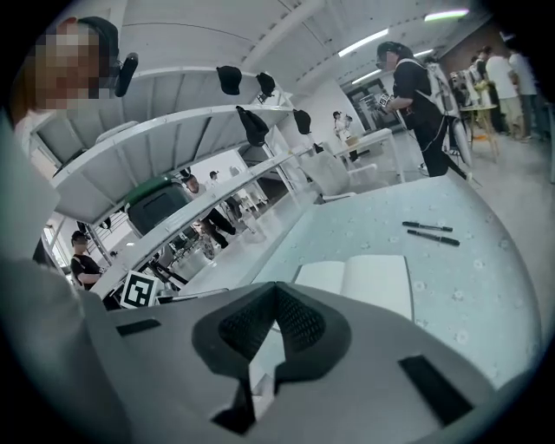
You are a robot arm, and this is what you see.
Query: Nearer to camera: the point at (240,159), or the notebook at (363,282)? Reply in plain English.
Result: Looks like the notebook at (363,282).
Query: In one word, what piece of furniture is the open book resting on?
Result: Table
Query: I'd like the distance from the camera to the point at (211,166). Reply in plain English.
Result: Estimated at 3.56m.
Query: I'm wondering how far the notebook at (363,282) is from the point at (240,159). Reply in plain English.
Result: ~3.84m
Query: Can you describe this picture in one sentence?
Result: A gripper is held over a pale patterned table with an open notebook and two dark pens, in a busy room with white shelves and several people in the background.
Query: how far away is the point at (260,205) from the point at (211,166)
Reply in plain English.
Result: 1.95m or so.
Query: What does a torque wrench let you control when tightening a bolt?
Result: How tightly it is turned
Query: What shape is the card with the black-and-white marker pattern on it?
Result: The card is square.
